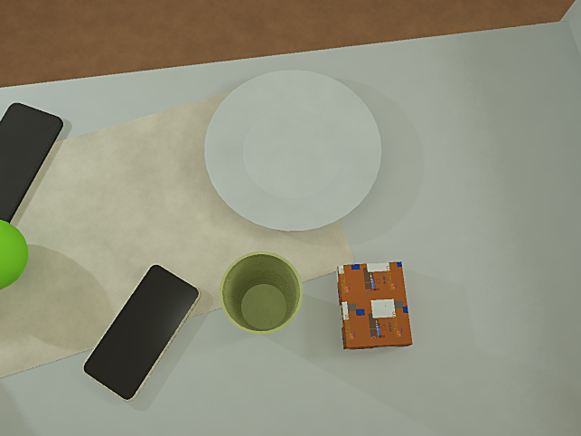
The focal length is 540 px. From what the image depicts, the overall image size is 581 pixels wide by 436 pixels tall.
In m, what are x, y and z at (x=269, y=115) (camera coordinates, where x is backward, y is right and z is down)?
(-0.696, -0.027, -0.131)

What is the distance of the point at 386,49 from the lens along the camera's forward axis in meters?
0.73

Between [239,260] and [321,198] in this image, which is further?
[321,198]

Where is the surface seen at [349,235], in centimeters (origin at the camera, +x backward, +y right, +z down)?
(-65.3, 7.0, 2.1)

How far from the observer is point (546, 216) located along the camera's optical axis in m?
0.67

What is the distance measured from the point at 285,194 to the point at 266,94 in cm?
13.5

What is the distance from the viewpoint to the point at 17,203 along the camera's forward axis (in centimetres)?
65.0

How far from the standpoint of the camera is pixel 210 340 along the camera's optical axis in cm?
61.1

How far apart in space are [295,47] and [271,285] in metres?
1.37

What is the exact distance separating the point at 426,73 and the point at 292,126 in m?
0.19

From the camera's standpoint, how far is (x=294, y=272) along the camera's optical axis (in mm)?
542

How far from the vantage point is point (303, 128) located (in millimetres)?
691

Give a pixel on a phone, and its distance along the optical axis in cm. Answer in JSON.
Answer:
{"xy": [8, 164], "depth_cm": 66.5}

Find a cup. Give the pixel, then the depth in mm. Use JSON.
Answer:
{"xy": [261, 292], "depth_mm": 625}

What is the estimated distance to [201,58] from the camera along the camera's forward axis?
1819mm

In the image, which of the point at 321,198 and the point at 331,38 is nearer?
the point at 321,198

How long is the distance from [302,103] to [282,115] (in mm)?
30

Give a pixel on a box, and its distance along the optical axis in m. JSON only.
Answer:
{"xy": [373, 306], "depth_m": 0.600}

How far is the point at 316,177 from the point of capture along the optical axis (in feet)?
2.20

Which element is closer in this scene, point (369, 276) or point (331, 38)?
point (369, 276)
